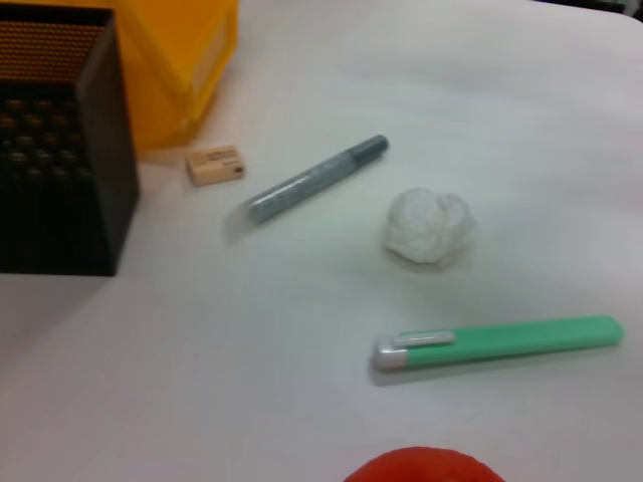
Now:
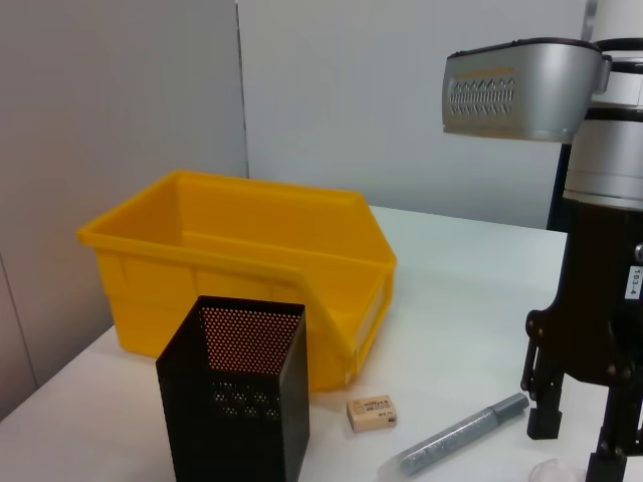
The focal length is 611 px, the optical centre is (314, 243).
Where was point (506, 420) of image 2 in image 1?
[365, 163]
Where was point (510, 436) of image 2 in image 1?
[370, 179]
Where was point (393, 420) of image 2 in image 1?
[240, 170]
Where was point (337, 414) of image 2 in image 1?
[173, 169]
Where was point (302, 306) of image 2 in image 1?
[109, 12]
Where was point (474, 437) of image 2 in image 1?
[331, 181]
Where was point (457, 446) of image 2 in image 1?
[312, 191]
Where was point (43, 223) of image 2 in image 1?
out of view
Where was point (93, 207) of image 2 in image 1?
out of view
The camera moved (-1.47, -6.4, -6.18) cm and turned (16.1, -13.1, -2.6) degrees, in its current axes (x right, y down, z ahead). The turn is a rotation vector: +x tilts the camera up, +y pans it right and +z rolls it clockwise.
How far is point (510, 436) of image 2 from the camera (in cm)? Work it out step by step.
In image 1: (370, 179)
Lens distortion: small
Without the rotation = (370, 179) rotated by (-16.1, 13.1, 2.6) degrees = (518, 360)
Shift in y = 360 − 436 = -76 px
Pixels from centre = 360 − 243 = 117 px
Depth = (focal length × move down − pixels from centre × move ahead) / shift = (611 × (-6.4) − 117 × (-6.18)) / (-76) = (-3910.4 − (-723.06)) / (-76) = -3187.34 / (-76) = 41.9 cm
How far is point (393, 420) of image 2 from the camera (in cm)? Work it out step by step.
In image 1: (240, 170)
Lens distortion: small
Without the rotation = (240, 170) rotated by (-16.1, 13.1, 2.6) degrees = (381, 344)
Shift in y = 344 − 420 = -76 px
Pixels from centre = 344 − 243 = 101 px
Depth = (focal length × move down − pixels from centre × move ahead) / shift = (611 × (-6.4) − 101 × (-6.18)) / (-76) = (-3910.4 − (-624.18)) / (-76) = -3286.22 / (-76) = 43.2 cm
